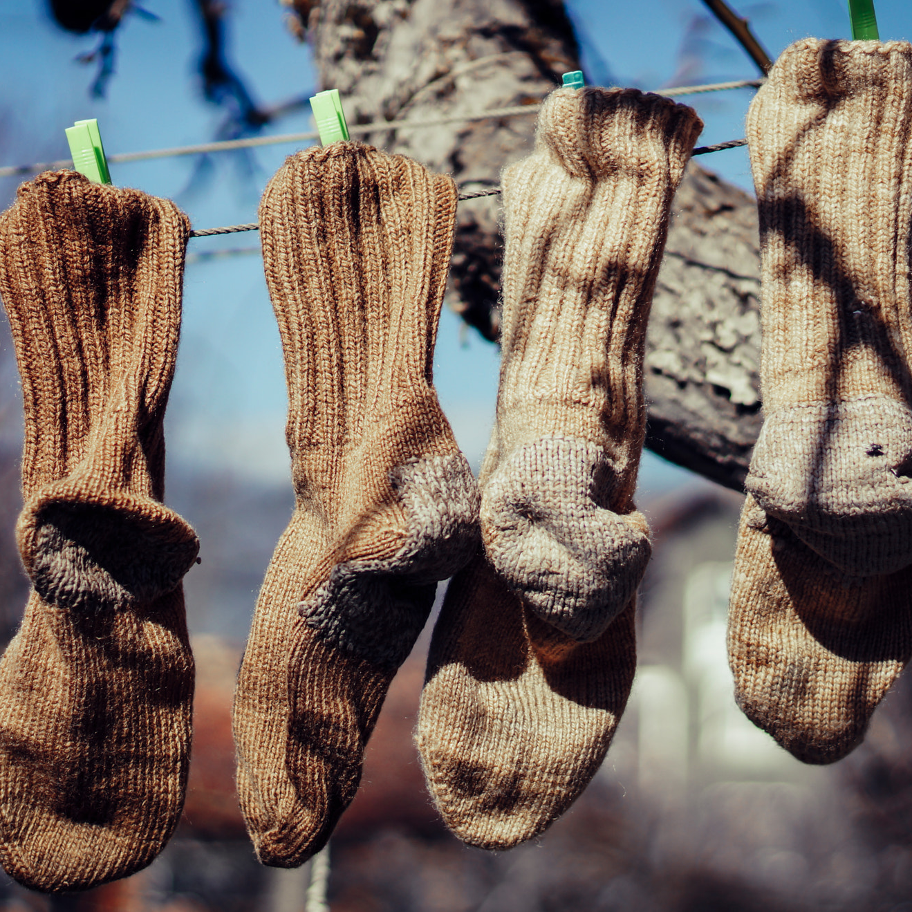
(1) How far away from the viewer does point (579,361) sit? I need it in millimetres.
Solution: 554
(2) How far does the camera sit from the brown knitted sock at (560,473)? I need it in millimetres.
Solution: 530
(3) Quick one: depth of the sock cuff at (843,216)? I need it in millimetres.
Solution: 565
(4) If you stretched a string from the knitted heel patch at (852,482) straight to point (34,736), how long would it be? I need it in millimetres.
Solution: 387
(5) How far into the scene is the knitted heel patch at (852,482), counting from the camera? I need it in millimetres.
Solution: 520
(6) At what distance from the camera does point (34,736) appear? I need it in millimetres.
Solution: 539
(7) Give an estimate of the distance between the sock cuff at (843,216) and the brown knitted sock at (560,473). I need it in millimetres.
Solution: 188
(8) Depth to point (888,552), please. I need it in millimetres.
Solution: 531
